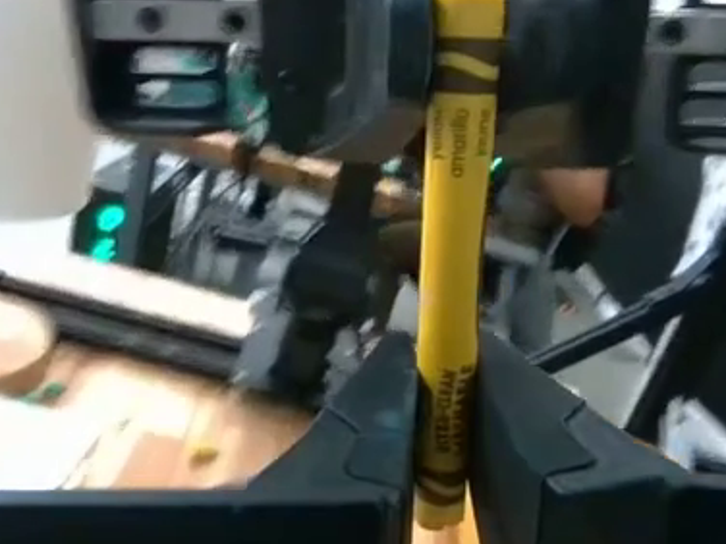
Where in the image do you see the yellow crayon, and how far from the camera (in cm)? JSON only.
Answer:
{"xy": [450, 251], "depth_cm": 8.2}

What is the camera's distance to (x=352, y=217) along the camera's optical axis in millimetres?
568

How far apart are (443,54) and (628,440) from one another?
0.05 m

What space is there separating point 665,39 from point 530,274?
6.085 ft

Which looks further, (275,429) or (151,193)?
(151,193)

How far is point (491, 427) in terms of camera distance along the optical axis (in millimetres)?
74

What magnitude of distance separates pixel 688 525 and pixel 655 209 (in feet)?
11.96

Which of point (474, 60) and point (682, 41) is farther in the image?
point (682, 41)

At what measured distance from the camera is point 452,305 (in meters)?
0.08

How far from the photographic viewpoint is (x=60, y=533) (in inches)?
1.39

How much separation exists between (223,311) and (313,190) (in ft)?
2.88

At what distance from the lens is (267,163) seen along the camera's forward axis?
1581mm

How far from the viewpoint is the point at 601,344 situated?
1.984 feet

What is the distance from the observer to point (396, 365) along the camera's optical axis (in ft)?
0.29

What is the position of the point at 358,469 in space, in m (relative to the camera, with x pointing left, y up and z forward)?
(0.000, -0.019, 0.061)

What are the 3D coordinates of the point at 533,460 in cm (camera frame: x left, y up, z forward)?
(-1.7, -1.9, 6.3)

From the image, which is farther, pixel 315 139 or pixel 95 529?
pixel 315 139

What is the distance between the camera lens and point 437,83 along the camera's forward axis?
0.08m
